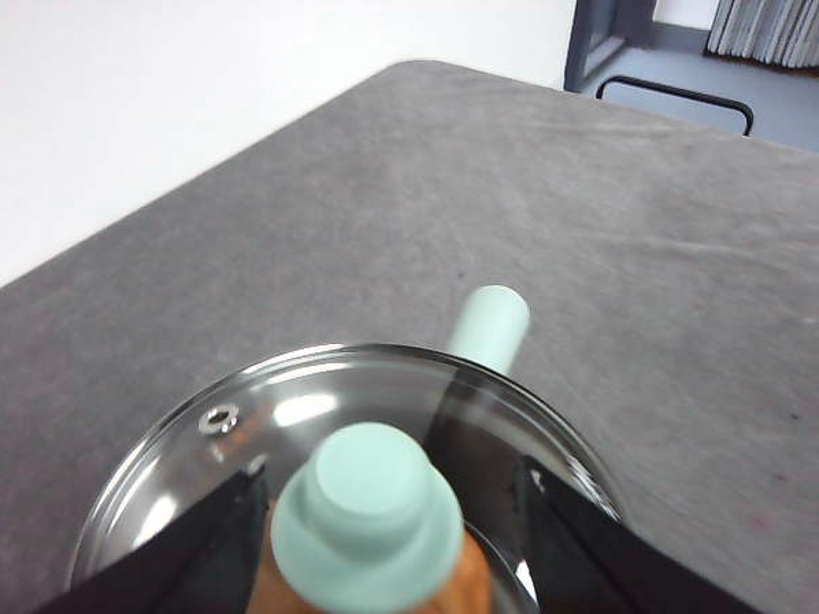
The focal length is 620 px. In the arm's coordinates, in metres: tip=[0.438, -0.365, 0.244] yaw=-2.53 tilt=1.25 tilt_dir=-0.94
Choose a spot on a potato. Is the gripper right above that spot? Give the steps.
Potato: pixel (471, 596)
Where the gripper would land: (407, 594)
Offset right in the image ≈ 0.019 m
Offset up in the image ≈ 0.020 m
Image right, in the arm's axes = (cos(yaw), sin(yaw)) = (cos(-2.53), sin(-2.53)) = (-0.819, -0.574)
Image up, in the arm's axes = (-sin(yaw), cos(yaw)) = (0.574, -0.819)
Move = offset right * image right + offset up * image up = 0.019 * (-0.819, -0.574) + 0.020 * (0.574, -0.819) = (-0.004, -0.027) m
Target = tip + move = (0.438, -0.365) + (-0.004, -0.027) = (0.434, -0.392) m
Length of the move = sqrt((-0.004)^2 + (-0.027)^2) = 0.027 m
Lined up (within 0.02 m)? 0.027 >= 0.02, so no
